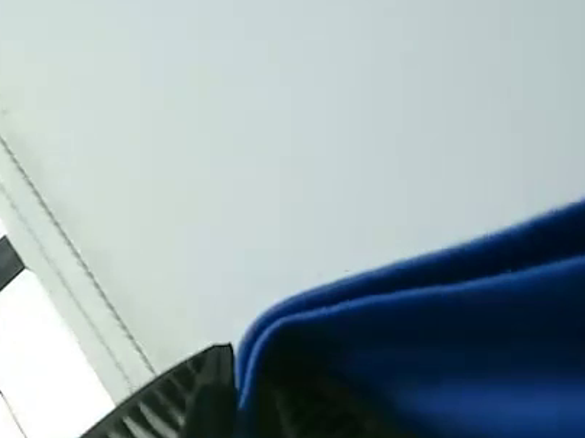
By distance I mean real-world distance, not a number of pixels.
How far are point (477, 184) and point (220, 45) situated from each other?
0.953 feet

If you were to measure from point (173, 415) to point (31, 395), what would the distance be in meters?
1.631

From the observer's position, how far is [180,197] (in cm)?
71.3

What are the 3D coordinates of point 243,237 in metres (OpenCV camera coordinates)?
(-0.051, 0.020, 0.684)

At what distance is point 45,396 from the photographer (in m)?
1.543

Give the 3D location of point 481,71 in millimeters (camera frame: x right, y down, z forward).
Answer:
(160, -125, 566)

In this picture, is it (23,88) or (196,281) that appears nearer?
(196,281)

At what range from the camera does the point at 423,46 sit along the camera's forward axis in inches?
23.01

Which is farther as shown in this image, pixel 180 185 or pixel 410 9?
pixel 180 185

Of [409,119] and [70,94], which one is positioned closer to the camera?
[409,119]

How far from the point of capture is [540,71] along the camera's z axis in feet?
1.786

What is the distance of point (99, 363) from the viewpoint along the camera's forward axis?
789mm

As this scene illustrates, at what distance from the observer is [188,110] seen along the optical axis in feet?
2.282

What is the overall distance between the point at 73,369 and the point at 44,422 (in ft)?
0.590

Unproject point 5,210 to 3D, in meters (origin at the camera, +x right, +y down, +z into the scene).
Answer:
(-0.362, -0.011, 0.819)

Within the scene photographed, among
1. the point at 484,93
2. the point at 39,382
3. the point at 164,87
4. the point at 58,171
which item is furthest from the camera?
the point at 39,382

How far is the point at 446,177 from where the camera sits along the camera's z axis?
58.6 centimetres

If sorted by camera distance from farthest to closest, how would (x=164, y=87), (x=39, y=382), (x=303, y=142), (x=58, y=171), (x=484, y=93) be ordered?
(x=39, y=382), (x=58, y=171), (x=164, y=87), (x=303, y=142), (x=484, y=93)

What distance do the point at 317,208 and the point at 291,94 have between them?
0.114 m

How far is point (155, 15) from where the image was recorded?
27.54 inches

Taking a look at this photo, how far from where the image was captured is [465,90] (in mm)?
572

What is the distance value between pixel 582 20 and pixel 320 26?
22.4 cm

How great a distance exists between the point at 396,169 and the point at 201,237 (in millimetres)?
228
